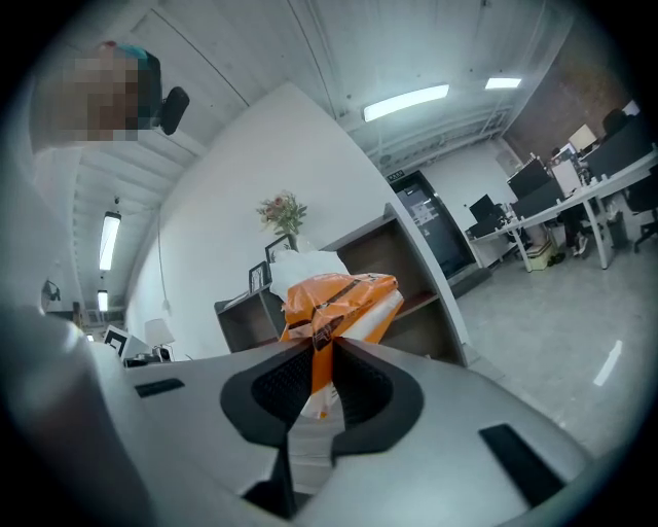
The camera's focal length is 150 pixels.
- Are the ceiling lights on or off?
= The ceiling lights are on.
- The pack near x=334, y=304 closer than 0.2 m to the lens? (yes/no)
= Yes.
- Please estimate how far the spot at x=438, y=208 lies from the spot at x=406, y=266. [metres]
= 3.52
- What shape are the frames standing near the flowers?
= Rectangular
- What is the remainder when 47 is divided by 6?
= 5
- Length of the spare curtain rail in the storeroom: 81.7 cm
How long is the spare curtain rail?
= 81.7 cm
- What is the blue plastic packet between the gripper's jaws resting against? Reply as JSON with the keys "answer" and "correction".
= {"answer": null, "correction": "The plastic packet at the gripper's jaws is orange and white, not blue."}
